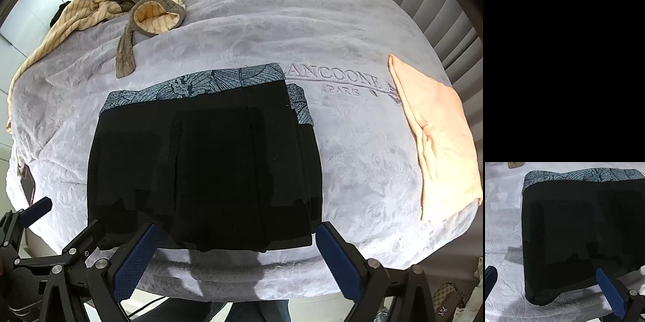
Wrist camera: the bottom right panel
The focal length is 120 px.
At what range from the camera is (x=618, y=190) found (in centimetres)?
18.2

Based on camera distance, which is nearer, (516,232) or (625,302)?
(625,302)

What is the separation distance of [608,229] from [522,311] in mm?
195

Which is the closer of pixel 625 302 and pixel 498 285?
pixel 625 302

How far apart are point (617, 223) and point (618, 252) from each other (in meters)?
0.044

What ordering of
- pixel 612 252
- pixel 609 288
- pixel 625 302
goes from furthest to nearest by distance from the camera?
pixel 612 252
pixel 609 288
pixel 625 302

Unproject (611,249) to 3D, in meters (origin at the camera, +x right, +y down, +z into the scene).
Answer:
(0.068, 0.012, 0.164)

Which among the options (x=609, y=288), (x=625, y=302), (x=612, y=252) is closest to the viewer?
(x=625, y=302)

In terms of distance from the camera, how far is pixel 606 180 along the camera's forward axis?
192 millimetres

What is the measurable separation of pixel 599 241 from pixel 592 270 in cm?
4.1

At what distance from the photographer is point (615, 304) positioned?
0.246 ft

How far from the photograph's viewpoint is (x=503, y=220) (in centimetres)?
20.0

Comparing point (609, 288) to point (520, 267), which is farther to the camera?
point (520, 267)

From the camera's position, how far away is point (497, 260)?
0.616ft

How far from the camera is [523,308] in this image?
177 mm

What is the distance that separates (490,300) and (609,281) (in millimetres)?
198

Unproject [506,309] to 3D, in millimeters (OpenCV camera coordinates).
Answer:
(-99, 128, 172)

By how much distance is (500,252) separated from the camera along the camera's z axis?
0.191 meters

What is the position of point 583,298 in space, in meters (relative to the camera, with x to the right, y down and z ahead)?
(0.037, 0.101, 0.194)

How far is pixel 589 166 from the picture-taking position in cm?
25.2

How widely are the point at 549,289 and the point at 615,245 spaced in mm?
112

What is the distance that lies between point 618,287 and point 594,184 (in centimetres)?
16.3

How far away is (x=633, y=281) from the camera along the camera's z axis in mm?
209
